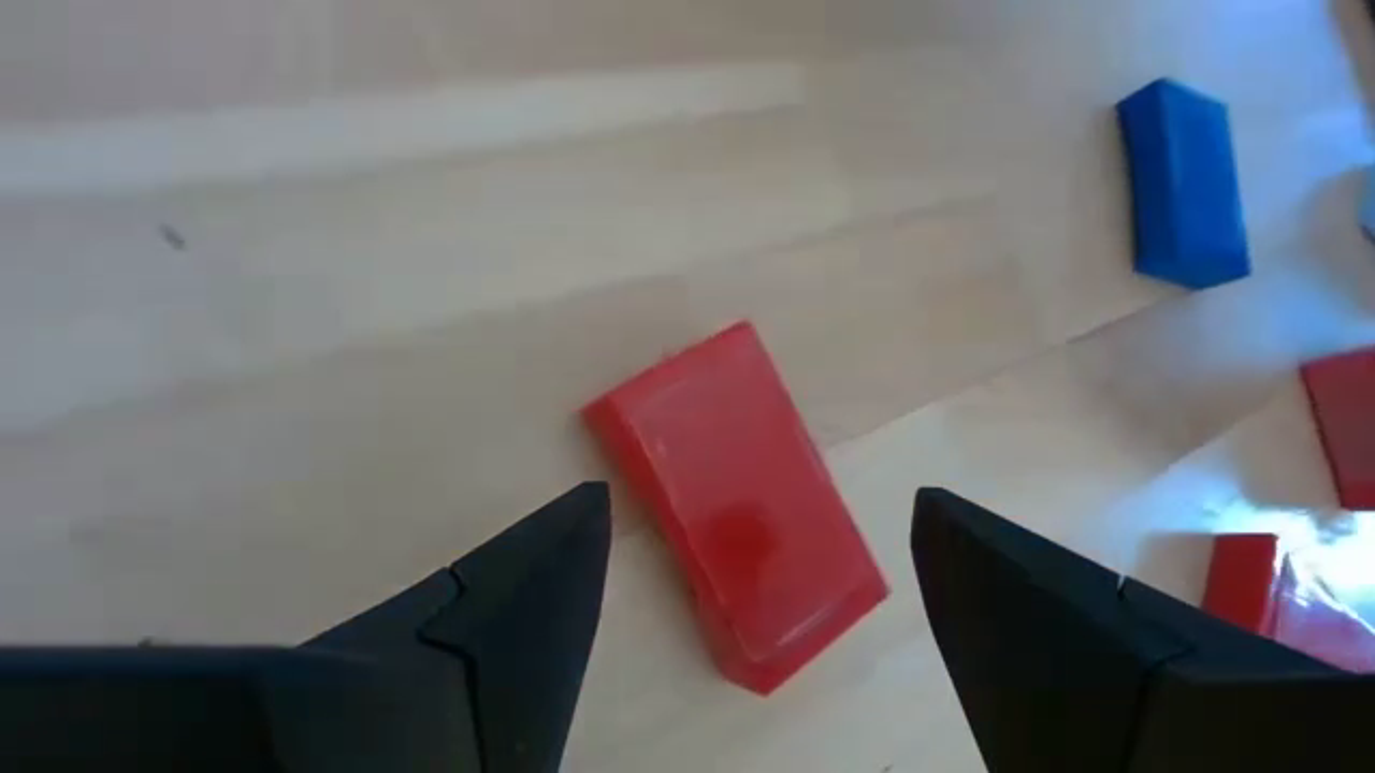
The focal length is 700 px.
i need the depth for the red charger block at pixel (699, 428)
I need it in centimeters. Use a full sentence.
The camera sees the red charger block at pixel (699, 428) at a depth of 12.7 cm.
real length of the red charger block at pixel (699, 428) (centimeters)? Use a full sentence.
The longest measurement of the red charger block at pixel (699, 428) is around 6.1 cm.
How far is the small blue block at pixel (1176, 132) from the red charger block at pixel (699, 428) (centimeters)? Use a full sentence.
distance from the small blue block at pixel (1176, 132) to the red charger block at pixel (699, 428) is roughly 19.7 cm
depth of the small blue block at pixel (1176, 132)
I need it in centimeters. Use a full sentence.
The small blue block at pixel (1176, 132) is at a depth of 21.7 cm.
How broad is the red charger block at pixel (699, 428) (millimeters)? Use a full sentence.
A grasp on the red charger block at pixel (699, 428) requires a jaw opening of about 34 mm.
